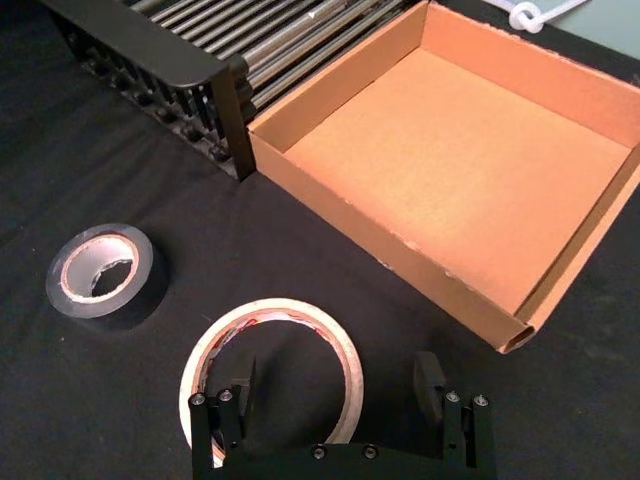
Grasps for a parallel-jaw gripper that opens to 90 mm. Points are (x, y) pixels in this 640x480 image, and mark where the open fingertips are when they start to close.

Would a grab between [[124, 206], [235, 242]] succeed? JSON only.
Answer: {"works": false, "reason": "misses"}

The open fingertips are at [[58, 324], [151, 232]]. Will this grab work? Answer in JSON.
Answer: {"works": true}

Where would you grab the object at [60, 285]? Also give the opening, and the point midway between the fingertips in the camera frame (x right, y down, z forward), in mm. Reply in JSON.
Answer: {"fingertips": [[56, 334], [167, 235]], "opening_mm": 82, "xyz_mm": [-124, 21, 234]}

